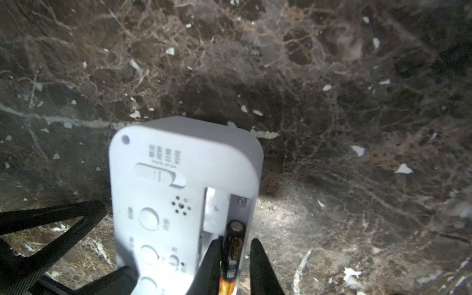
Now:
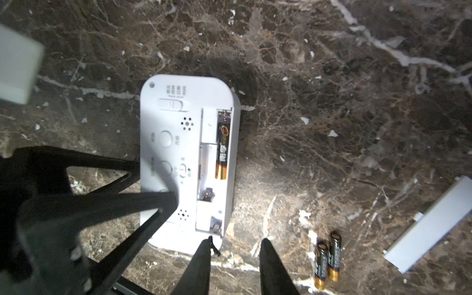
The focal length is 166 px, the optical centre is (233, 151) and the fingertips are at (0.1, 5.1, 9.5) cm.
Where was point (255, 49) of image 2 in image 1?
[277, 43]
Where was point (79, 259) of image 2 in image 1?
out of view
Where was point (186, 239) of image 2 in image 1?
out of view
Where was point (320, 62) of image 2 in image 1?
[391, 56]
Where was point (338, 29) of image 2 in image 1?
out of view
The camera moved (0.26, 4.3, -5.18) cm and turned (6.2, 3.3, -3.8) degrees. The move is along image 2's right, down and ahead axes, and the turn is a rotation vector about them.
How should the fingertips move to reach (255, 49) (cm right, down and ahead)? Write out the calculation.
Same point in image 1: (277, 43)
Lens distortion: small, but non-square pixels can throw off triangulation
Depth by eye ~ 15.5 cm
Right of the camera ~ 2.0 cm
Down from the camera ~ -8.9 cm
From the fingertips = (right, down, depth) - fingertips = (2.0, -8.9, 15.5) - (0.1, 5.1, 9.5) = (1.9, -14.0, 6.0) cm
Between the fingers? no
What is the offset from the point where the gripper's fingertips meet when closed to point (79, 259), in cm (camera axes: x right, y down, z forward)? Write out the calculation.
Same point in image 1: out of view, so can't triangulate
Depth by eye ~ 8.2 cm
Right of the camera ~ -7.7 cm
Down from the camera ~ 5.0 cm
From the fingertips = (right, down, depth) - fingertips = (-7.7, 5.0, 8.2) - (0.1, 5.1, 9.5) = (-7.8, -0.1, -1.3) cm
Between the fingers? no
